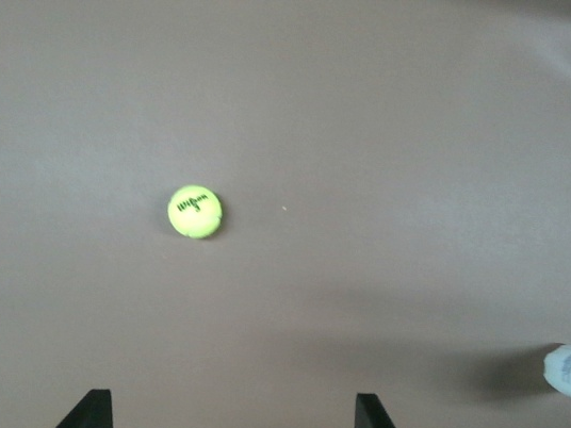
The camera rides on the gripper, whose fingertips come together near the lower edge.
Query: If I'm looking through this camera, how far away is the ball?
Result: 51.9 centimeters
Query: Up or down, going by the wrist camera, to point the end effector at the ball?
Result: up
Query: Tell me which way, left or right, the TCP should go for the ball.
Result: left
